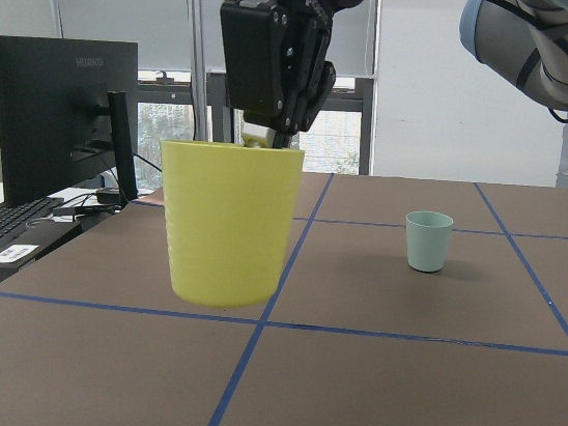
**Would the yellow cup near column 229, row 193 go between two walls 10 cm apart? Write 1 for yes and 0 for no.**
1

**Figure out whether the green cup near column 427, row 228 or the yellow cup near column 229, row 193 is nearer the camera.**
the yellow cup

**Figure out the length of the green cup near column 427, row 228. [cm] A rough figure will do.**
about 11 cm

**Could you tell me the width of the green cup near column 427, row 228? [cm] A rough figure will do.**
about 7 cm

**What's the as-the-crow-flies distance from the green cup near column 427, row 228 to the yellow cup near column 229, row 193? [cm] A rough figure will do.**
about 56 cm

